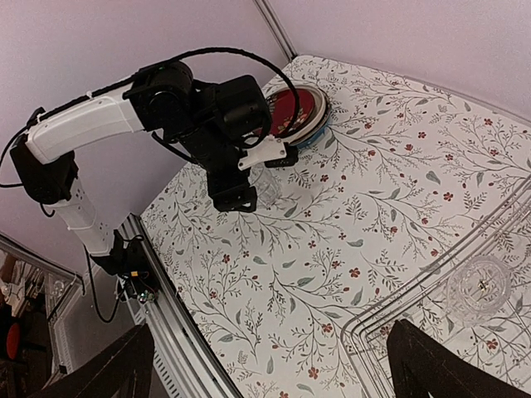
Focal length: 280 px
Which way is the dish rack seen at (x=509, y=230) from the gripper, left or right?
right
How far must I push the gripper forward so the fingertips line up with the dish rack seen at (x=509, y=230)? Report lengths in inches.
8.0 inches
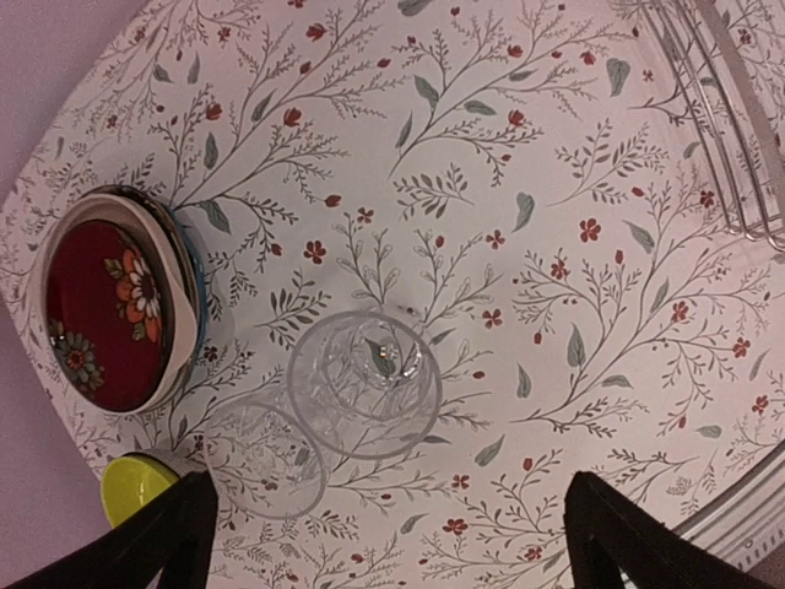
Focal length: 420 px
Which way is the dish rack seen at (x=737, y=140) from the gripper, left or right?
right
How far must I push the gripper forward so the fingertips line up with the red floral plate seen at (x=104, y=309)? Report lengths in inches.
7.6 inches
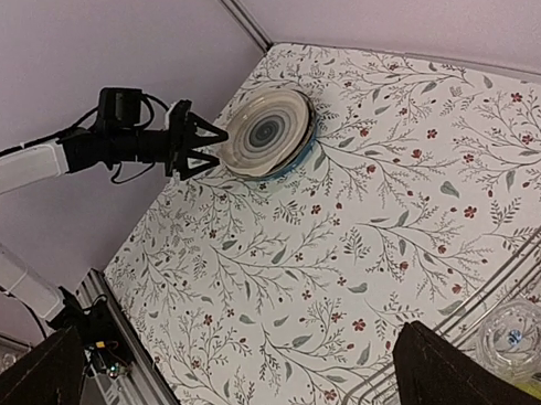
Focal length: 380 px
Which way is the rack seen at (x=537, y=274) from the gripper, left or right?
right
How far must I push the gripper forward so the fingertips line up with the rack seen at (x=537, y=274)? Report lengths in inches.
6.5 inches
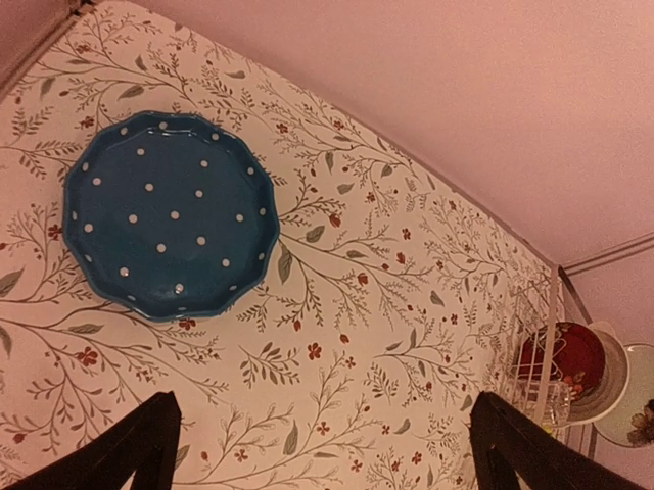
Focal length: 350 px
Which way is the blue plate seen at (x=171, y=224) from the gripper, left or right?
left
How far must I push the gripper forward so the fingertips line up with the blue plate seen at (x=171, y=224)? Report lengths in inches.
7.8 inches
